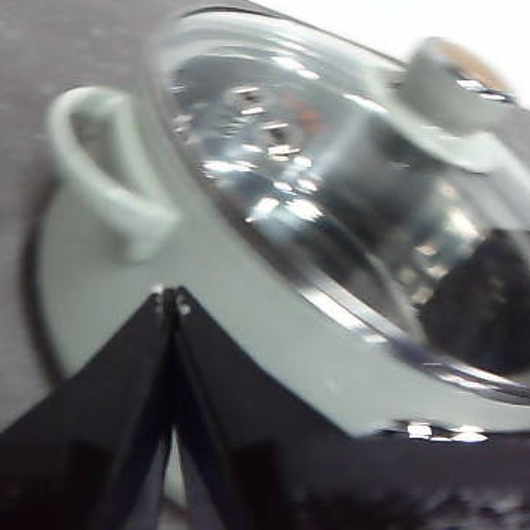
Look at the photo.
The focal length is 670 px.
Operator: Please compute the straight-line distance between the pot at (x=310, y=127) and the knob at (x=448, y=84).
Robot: 5.3 inches
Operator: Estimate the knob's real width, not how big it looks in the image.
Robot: 1.6 inches
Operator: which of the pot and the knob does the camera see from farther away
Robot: the pot
